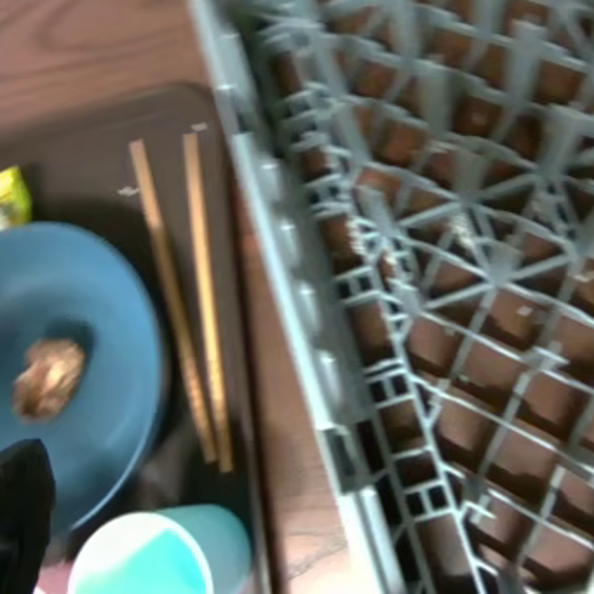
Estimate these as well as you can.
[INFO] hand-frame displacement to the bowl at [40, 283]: 21.6 cm to the left; 10.0 cm down; 29.3 cm forward
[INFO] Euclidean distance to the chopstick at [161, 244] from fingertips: 33.8 cm
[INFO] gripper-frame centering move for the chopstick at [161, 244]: 12.9 cm to the left; 7.5 cm down
